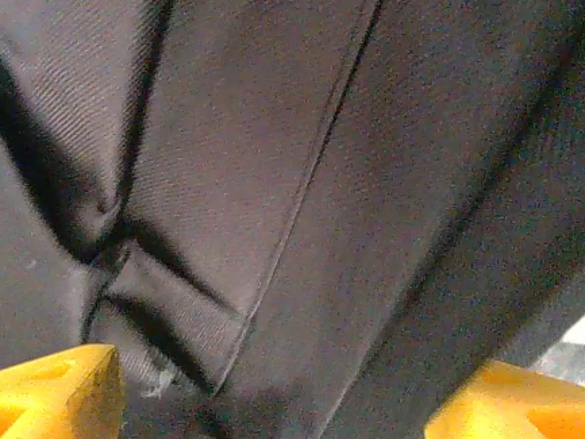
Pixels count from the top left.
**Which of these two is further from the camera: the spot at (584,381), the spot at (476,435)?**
The spot at (584,381).

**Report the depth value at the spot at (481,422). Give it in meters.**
0.074 m.

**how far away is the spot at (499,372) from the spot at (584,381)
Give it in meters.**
0.120 m.

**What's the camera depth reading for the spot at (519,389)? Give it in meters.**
0.078 m.

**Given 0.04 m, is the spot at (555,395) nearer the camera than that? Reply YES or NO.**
NO.

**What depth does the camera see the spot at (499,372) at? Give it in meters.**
0.085 m.

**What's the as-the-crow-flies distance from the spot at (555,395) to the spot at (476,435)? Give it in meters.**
0.013 m.

